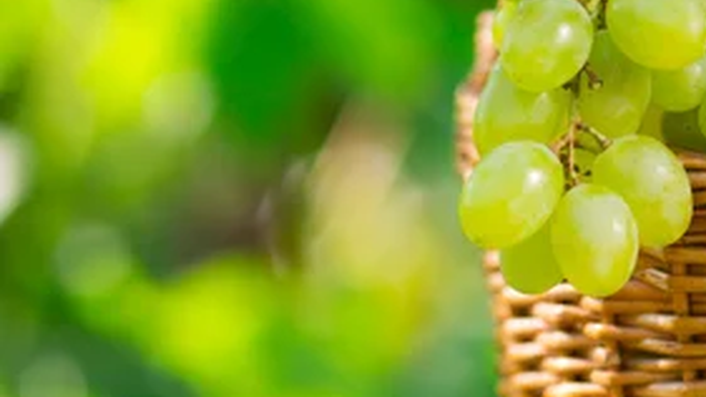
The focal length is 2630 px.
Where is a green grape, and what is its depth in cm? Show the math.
Location: (596, 239)
Endpoints: (599, 157), (604, 295)
Apparent size = sqrt((604 - 599)^2 + (295 - 157)^2) = 138 px
Actual size: about 2.9 cm
Depth = focal length * actual size / apparent size = 2630 * 2.9 / 138 = 55.3 cm
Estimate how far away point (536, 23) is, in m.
0.578
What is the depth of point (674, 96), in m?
0.602
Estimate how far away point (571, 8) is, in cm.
58.1
